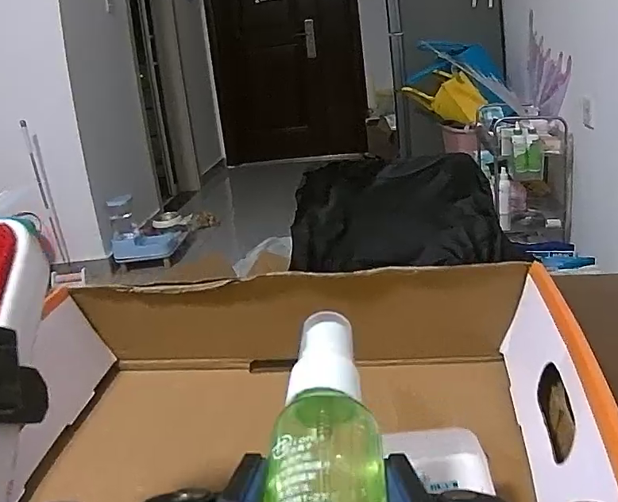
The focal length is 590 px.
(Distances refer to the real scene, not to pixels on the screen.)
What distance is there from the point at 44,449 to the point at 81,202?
100.87 inches

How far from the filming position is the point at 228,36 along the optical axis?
4479 millimetres

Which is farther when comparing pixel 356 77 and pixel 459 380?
pixel 356 77

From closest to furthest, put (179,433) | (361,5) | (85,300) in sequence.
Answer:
(179,433) < (85,300) < (361,5)

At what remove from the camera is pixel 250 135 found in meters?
4.748

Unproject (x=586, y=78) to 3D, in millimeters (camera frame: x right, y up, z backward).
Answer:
(818, 540, -1584)

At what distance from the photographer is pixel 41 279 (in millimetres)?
211

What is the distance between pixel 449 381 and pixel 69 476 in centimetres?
24.3

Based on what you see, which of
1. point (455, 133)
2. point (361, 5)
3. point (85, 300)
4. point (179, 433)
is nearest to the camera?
point (179, 433)

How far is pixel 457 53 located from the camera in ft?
8.111

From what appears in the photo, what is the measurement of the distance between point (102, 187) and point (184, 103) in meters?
1.337

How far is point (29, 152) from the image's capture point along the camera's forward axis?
8.531ft

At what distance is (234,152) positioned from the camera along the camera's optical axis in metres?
4.807

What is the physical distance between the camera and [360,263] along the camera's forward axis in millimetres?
1460

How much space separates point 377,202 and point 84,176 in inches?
67.38

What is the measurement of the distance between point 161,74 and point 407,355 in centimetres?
383.6

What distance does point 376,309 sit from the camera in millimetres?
380

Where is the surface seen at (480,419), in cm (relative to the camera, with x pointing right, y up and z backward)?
(10.0, -9.6, -32.3)

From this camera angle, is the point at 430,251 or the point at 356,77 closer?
the point at 430,251

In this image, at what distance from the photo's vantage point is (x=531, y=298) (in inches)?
13.28

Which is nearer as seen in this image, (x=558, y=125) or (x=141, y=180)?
(x=558, y=125)

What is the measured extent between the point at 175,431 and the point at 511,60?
262.0 centimetres

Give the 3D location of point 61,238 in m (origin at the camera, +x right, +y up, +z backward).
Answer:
(-1.222, 0.086, -2.758)
